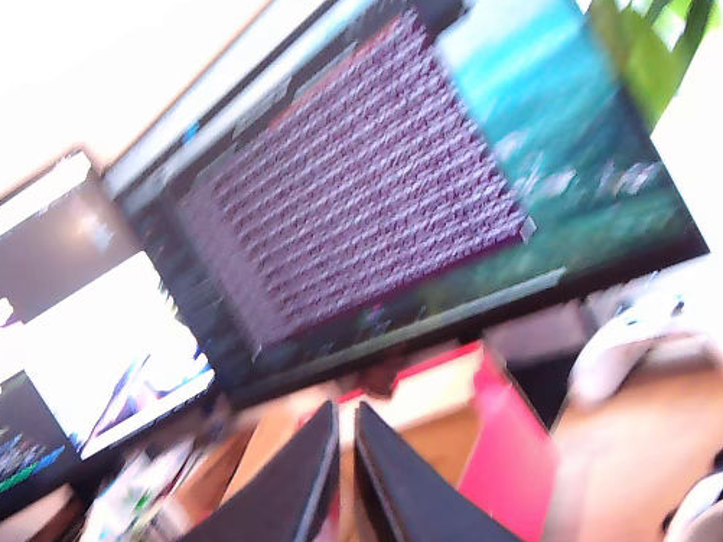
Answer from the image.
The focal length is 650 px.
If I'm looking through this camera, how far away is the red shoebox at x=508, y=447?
Approx. 0.450 meters

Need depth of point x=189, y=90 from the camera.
Approx. 0.628 meters

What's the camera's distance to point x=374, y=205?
Approx. 0.555 meters

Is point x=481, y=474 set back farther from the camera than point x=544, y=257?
No

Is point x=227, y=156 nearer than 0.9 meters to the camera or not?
Yes

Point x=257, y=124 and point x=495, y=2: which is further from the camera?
Point x=257, y=124

